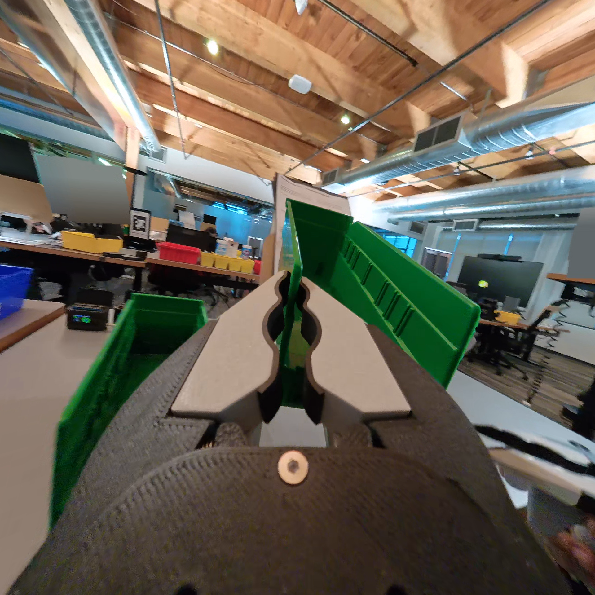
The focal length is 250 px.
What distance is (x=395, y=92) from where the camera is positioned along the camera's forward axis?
137.73 inches

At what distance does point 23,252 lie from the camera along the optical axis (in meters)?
1.561

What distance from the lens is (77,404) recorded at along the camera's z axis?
16.9 centimetres

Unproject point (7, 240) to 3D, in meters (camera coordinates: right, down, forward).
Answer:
(-1.666, -0.325, 1.436)

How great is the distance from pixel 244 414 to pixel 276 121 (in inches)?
201.51

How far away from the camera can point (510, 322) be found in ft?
11.651

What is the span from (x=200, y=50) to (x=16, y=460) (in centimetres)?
493.0

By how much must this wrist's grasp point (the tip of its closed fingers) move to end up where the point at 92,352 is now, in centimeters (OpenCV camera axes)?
(-42.2, 12.8, 36.1)

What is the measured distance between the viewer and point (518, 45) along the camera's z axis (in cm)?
246.0

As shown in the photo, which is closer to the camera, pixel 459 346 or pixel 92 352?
pixel 459 346

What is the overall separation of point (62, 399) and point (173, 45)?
4.878 meters

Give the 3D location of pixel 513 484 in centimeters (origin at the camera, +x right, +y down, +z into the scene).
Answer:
(23.4, 20.3, 27.0)

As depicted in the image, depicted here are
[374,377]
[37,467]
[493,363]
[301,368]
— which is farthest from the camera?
[493,363]

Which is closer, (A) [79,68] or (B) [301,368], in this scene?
(B) [301,368]

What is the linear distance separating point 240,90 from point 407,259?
498.9 cm

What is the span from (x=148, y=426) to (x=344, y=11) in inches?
152.07

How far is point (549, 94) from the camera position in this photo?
2.151 m

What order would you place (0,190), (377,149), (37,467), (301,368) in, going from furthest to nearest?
(377,149) → (0,190) → (37,467) → (301,368)

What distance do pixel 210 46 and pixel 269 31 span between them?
2.776ft

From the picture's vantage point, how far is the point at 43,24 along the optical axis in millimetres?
2574

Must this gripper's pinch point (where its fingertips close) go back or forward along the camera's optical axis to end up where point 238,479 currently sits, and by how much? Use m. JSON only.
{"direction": "back", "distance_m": 0.104}

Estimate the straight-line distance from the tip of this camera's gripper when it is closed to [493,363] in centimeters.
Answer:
477.0

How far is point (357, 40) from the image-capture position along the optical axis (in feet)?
9.244

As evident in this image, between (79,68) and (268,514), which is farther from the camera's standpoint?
(79,68)

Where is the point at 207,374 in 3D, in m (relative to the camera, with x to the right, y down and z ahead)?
(-0.027, 0.023, 0.074)

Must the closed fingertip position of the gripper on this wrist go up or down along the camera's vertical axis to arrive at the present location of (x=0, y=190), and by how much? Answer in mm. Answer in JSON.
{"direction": "up", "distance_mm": 590}

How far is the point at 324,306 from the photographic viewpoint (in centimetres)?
10.4
